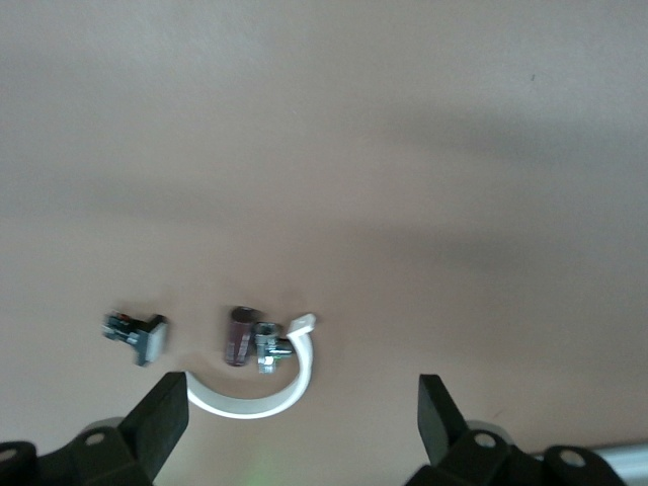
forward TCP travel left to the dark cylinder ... 24cm
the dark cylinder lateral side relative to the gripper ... left
